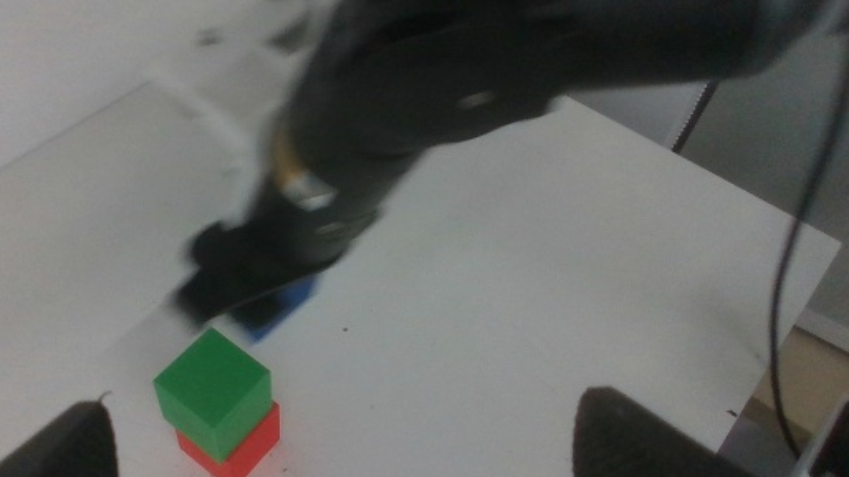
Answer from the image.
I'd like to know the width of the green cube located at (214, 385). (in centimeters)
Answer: 6.6 centimeters
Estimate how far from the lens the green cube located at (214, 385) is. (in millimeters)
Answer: 444 millimeters
